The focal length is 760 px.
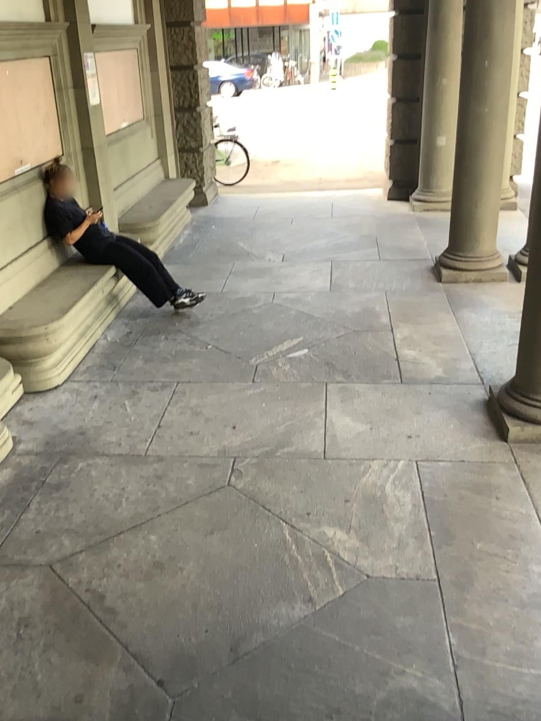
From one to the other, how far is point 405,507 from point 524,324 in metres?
1.24

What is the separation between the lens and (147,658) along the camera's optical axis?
2.81 m

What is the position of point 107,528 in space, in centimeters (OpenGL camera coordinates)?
(-77, -80, -358)

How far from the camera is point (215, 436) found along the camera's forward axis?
4.42 m

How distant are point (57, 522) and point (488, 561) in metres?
2.00

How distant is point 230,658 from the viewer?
9.20 ft

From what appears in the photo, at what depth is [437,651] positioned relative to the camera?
2819 millimetres

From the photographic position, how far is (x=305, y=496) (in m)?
3.81

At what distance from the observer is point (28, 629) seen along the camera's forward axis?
2962mm

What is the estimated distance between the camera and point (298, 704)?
2.60 meters

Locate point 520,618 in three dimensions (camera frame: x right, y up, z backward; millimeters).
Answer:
(969, -1003, -2960)

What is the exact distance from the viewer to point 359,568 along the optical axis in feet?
10.8

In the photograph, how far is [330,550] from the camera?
3.40 m

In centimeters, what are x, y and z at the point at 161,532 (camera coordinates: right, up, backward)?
(-51, -81, -355)
